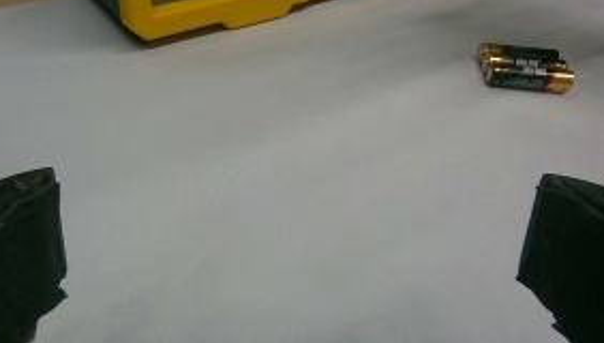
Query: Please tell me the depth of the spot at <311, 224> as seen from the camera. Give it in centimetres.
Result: The spot at <311, 224> sits about 21.3 cm away.
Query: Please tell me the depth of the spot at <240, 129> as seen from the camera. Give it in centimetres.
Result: The spot at <240, 129> sits about 25.9 cm away.
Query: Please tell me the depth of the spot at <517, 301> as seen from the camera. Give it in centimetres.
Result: The spot at <517, 301> sits about 19.4 cm away.
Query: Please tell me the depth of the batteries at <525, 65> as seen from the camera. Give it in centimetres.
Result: The batteries at <525, 65> sits about 31.4 cm away.
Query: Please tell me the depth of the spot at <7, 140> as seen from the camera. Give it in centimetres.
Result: The spot at <7, 140> sits about 23.4 cm away.
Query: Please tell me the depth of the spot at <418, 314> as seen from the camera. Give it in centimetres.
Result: The spot at <418, 314> sits about 18.4 cm away.
